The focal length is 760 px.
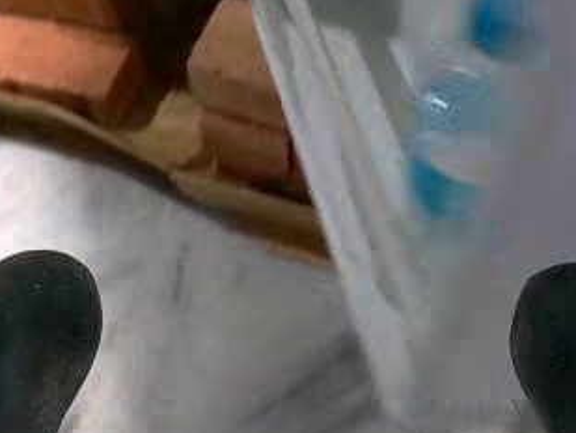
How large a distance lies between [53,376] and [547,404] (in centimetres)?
6.0

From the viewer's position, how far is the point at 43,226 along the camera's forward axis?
2.749 feet

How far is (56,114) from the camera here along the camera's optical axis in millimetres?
822

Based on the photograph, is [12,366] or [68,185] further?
[68,185]

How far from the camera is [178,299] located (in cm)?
78.8

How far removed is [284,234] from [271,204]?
0.044 meters

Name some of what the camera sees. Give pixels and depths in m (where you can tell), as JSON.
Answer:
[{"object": "marble floor", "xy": [178, 420], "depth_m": 0.727}, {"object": "white fridge door", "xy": [403, 83]}]

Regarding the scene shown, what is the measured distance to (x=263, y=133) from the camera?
0.720 m

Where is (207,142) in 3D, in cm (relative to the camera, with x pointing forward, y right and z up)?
(76.8, -8.2, 7.4)

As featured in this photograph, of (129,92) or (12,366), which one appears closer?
(12,366)

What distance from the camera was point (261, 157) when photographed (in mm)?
752

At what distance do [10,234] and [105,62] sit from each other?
220 mm

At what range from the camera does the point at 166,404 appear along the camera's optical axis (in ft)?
2.414

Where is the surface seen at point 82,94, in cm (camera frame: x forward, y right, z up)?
(83.5, -22.7, 13.5)

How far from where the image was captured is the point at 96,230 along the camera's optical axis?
0.831 metres

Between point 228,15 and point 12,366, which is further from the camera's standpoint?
point 228,15

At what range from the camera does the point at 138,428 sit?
28.55 inches

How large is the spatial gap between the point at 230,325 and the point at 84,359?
0.678m
